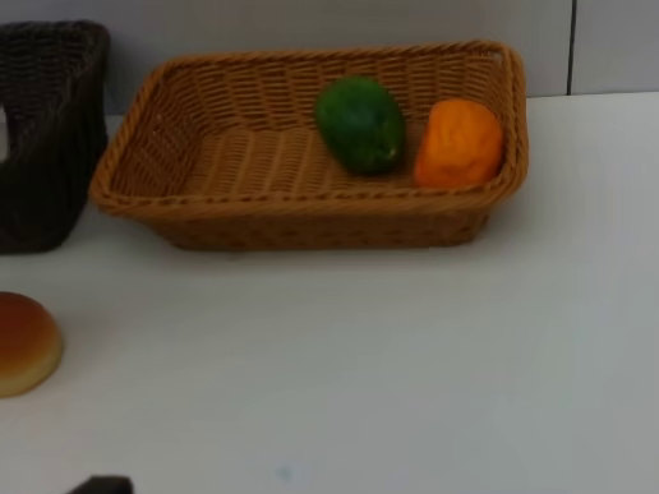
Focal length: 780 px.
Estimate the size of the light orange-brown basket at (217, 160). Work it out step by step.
Real size ≈ 30.2 cm
Edge pixels: (101, 161), (527, 140)
Size in the image = √((527 - 101)² + (161 - 140)²) = 427 px
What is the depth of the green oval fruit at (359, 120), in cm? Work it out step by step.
Real size ≈ 8.0 cm
Edge pixels: (339, 79), (385, 172)
Size in the image = √((385 - 339)² + (172 - 79)²) = 104 px
Distance from the camera = focal length × real size / size in the image = 780 × 8.0 / 104 = 60.0 cm
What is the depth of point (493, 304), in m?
0.534
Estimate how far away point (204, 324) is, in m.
0.540
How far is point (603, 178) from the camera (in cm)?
61.8
